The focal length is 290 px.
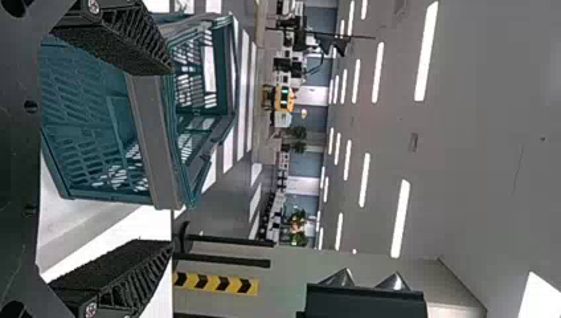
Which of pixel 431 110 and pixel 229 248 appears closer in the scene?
pixel 229 248

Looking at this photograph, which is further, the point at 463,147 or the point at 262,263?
the point at 463,147

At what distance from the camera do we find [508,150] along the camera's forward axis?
87.89 inches

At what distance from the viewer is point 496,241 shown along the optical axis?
2282 mm

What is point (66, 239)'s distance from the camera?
0.357 meters

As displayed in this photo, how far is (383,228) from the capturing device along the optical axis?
504.0cm

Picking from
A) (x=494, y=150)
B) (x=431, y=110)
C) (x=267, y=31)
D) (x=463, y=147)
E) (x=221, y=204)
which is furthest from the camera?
(x=267, y=31)

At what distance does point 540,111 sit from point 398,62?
10.739 ft

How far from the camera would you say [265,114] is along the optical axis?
25.029 feet

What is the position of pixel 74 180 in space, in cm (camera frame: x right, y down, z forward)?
(-25.4, 2.9, 35.1)

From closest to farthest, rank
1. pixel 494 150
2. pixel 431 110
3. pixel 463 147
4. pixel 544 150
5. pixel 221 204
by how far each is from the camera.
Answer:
pixel 544 150, pixel 494 150, pixel 463 147, pixel 431 110, pixel 221 204

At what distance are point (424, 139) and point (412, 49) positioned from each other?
1.558m

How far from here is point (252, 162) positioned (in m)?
6.707

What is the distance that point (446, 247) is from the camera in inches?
118.15

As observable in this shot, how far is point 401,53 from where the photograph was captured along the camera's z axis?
4.833 metres

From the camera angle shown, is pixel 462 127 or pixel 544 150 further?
pixel 462 127

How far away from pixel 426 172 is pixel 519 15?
187.8 centimetres

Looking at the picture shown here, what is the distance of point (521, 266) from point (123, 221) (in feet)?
8.498

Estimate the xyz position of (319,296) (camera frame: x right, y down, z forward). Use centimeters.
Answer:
(23.5, 83.7, 172.7)

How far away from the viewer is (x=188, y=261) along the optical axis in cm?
261.2

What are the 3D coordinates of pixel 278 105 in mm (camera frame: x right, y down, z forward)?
(-52, -1278, 7014)

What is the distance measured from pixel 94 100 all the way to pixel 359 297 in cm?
180.4

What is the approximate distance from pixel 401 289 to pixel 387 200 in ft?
10.972
